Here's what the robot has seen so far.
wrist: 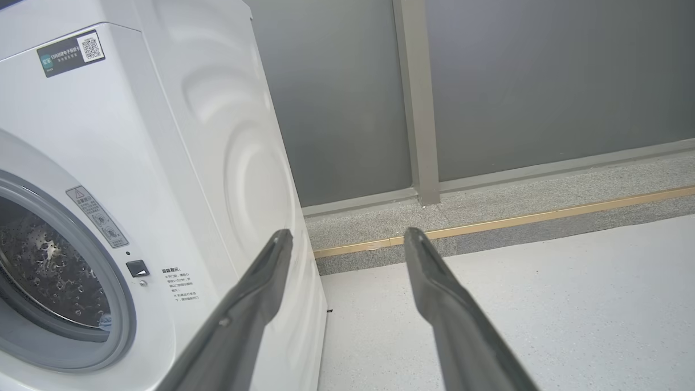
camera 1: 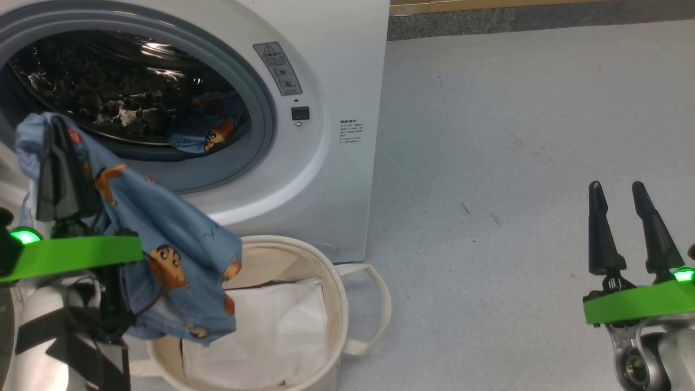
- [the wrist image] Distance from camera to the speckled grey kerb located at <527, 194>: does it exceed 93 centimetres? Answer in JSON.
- {"result": true}
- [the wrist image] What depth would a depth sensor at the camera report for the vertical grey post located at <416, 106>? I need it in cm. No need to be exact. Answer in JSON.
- {"result_cm": 118}
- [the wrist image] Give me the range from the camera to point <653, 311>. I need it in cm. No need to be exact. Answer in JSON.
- {"result_cm": 68}
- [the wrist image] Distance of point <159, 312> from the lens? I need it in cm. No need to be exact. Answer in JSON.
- {"result_cm": 38}
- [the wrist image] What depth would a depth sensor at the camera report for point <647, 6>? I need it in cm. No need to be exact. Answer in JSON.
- {"result_cm": 118}
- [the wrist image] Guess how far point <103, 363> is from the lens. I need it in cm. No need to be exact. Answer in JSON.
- {"result_cm": 42}
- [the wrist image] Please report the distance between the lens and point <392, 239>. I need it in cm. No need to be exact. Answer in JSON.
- {"result_cm": 108}
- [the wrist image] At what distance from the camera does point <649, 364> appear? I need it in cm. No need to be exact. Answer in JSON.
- {"result_cm": 56}
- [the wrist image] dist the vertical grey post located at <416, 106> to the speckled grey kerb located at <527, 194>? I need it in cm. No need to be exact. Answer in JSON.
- {"result_cm": 61}
